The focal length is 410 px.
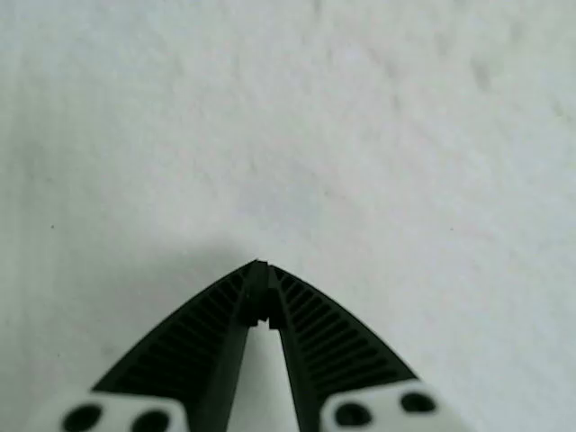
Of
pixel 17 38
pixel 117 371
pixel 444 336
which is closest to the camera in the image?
pixel 117 371

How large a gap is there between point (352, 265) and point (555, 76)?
3.84 inches

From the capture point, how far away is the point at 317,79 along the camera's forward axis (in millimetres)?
151

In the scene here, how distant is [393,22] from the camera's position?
0.151 metres

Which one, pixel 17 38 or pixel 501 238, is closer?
pixel 501 238

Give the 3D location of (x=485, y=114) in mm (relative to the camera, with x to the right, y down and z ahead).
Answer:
(69, -36, 143)

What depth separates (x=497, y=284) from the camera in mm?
135

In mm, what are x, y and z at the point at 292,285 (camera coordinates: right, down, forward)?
(2, 19, 114)

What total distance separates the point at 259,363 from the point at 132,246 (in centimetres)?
6.2

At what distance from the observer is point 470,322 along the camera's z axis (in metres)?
0.134

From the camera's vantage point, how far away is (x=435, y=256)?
138mm

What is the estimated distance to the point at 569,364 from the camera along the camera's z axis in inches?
5.11

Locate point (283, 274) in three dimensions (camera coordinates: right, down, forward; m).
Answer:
(-0.001, 0.017, 0.123)

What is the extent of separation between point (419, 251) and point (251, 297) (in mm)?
62

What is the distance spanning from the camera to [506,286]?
0.135 m

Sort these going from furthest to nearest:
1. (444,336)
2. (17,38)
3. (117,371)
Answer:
(17,38), (444,336), (117,371)

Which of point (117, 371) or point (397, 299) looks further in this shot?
point (397, 299)

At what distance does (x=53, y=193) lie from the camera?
155 mm

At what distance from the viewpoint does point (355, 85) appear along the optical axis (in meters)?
0.149

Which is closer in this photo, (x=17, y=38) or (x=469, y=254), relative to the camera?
(x=469, y=254)

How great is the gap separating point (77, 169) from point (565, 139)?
6.92 inches

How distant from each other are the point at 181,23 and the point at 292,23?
0.144 feet

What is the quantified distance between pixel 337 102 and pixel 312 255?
57mm
